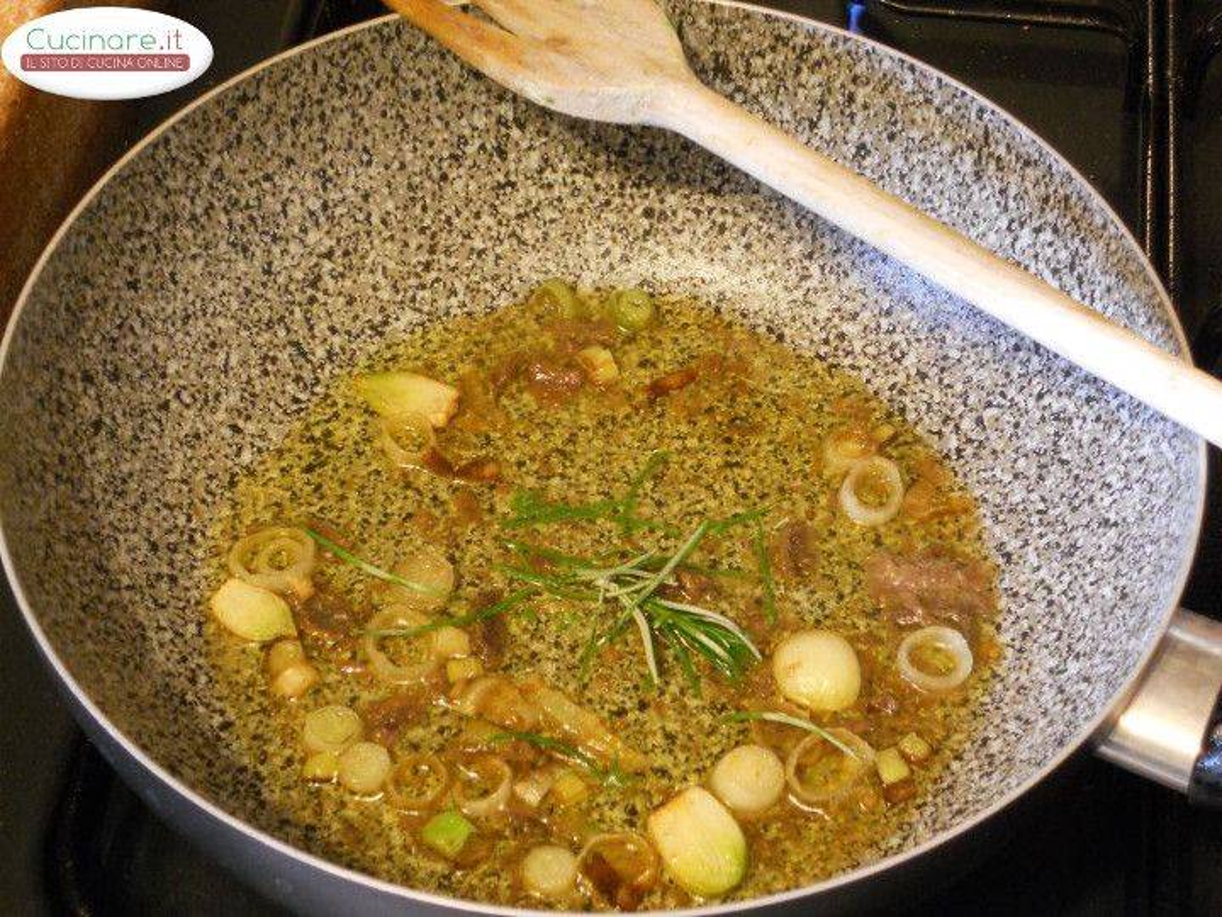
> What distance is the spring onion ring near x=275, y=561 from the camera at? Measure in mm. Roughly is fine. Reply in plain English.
Roughly 465 mm from the viewpoint.
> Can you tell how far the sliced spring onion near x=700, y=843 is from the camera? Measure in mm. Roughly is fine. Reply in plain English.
Depth: 413 mm.
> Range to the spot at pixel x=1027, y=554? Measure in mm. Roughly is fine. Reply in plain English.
465 mm from the camera.
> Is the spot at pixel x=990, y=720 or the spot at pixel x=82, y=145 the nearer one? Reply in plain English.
The spot at pixel x=990, y=720 is closer.
